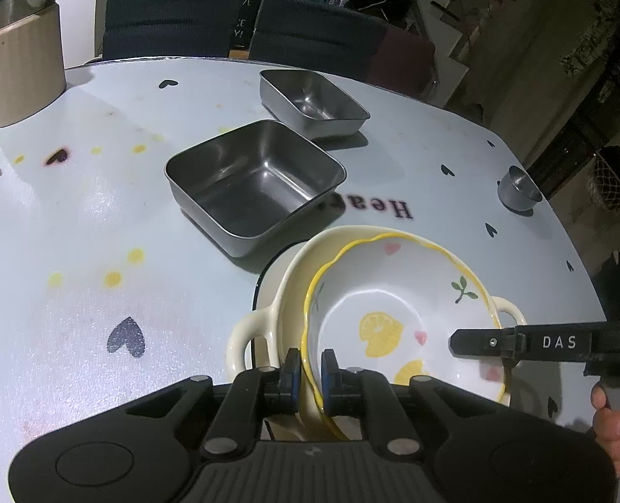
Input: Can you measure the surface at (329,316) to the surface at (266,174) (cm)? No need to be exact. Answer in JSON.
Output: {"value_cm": 17}
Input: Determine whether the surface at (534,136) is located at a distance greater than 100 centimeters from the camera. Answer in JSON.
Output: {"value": true}
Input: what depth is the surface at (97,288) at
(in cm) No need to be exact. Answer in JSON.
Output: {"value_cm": 19}
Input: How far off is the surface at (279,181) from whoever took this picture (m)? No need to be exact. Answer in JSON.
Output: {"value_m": 0.30}
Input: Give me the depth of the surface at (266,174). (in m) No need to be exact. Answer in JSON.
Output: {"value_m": 0.30}
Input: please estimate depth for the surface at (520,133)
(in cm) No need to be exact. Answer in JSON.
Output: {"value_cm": 203}
